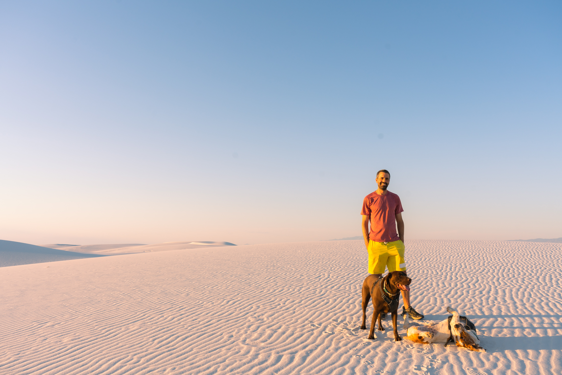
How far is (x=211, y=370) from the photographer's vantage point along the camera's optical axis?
3867 mm

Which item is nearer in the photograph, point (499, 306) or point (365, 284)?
point (365, 284)

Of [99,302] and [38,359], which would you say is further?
[99,302]

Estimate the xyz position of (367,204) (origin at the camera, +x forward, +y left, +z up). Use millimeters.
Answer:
(5184, -1509, -288)

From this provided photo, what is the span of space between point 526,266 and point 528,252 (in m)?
5.50

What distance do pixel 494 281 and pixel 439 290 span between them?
261 centimetres

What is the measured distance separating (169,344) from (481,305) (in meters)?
6.37

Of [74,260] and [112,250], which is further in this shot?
[112,250]

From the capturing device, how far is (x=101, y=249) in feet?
179

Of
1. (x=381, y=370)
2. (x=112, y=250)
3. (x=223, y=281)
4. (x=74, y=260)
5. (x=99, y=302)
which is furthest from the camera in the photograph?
(x=112, y=250)

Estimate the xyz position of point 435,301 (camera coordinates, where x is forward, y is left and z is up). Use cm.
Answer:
(697, -360, -265)

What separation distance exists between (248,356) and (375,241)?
2.66 metres

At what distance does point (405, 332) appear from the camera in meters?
4.72

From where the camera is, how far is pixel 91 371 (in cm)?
407

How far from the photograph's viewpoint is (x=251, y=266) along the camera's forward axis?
1423 cm

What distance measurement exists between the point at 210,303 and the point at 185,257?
12.5 m

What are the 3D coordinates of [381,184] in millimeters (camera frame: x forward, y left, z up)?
(4969, -1663, 42)

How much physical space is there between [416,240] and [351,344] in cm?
2236

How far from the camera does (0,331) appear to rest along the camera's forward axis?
20.2 ft

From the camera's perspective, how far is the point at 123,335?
212 inches

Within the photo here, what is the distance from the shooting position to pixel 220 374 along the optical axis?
377 centimetres

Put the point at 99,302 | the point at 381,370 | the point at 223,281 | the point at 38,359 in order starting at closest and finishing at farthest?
the point at 381,370 < the point at 38,359 < the point at 99,302 < the point at 223,281

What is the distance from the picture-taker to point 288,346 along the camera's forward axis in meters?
4.51
